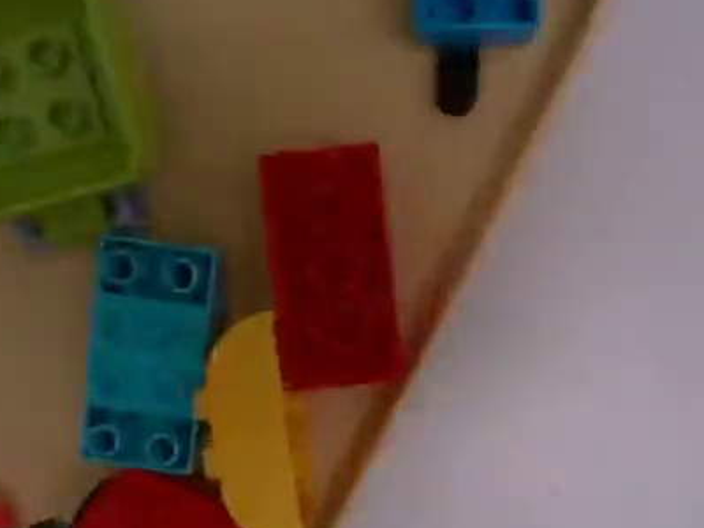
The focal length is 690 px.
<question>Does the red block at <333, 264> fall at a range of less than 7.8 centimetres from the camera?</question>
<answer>nope</answer>
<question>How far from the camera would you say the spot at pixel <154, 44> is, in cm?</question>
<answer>20.7 centimetres</answer>
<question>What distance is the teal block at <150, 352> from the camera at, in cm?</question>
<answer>19.3 centimetres</answer>
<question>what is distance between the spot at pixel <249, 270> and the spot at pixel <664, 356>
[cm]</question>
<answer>13.1 centimetres</answer>
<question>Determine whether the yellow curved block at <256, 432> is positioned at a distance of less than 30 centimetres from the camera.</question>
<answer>yep</answer>
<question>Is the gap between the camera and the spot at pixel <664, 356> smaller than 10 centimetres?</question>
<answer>nope</answer>
